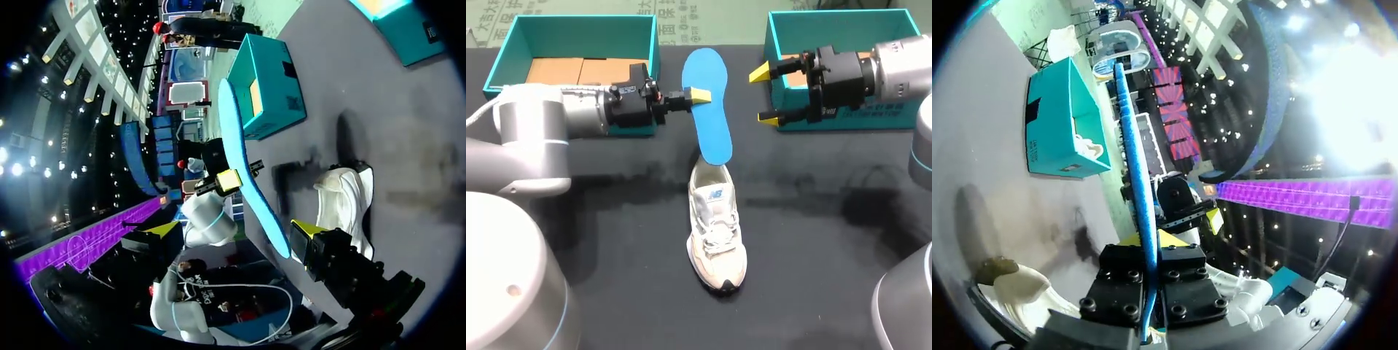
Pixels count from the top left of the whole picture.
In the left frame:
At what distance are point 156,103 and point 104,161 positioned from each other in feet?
13.96

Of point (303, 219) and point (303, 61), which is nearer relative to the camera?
point (303, 61)

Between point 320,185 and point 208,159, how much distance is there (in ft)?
0.69

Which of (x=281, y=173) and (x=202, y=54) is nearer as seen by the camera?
(x=281, y=173)

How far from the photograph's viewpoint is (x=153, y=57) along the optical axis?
6.42 meters

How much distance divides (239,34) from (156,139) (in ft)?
20.99

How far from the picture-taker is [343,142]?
276mm

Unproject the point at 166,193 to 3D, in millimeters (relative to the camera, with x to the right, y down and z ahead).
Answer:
(-3696, 1318, 7507)

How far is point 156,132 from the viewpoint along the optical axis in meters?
6.96

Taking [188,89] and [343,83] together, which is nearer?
[343,83]

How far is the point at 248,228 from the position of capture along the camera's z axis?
1001 mm

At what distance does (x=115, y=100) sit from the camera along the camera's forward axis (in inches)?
206.96

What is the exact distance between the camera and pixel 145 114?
7.31 metres

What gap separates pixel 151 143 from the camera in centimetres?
690.1

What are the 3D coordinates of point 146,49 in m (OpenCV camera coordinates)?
(-5.233, -6.909, 5.851)

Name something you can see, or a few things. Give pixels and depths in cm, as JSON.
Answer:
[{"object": "insole", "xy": [244, 164], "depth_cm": 16.4}]

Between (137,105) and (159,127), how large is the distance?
2.09 meters

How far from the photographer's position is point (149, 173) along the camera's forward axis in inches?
275.56
